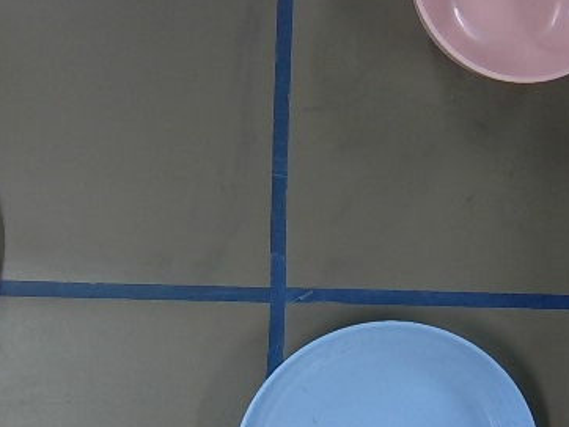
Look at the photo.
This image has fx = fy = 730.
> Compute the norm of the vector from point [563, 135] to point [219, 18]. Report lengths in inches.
As the crow flies, point [563, 135] to point [219, 18] is 9.4 in.
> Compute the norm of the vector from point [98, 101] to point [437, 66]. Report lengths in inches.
As the crow flies, point [98, 101] to point [437, 66] is 8.7 in.
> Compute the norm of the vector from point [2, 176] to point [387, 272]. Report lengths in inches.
As the crow flies, point [2, 176] to point [387, 272] is 10.0 in.
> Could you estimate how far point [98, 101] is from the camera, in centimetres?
The distance between the lens and point [98, 101] is 47.4 cm.
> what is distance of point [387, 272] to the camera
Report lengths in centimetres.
Looking through the camera, point [387, 272] is about 48.0 cm away.
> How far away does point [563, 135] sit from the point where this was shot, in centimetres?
Point [563, 135] is at a depth of 48.2 cm.
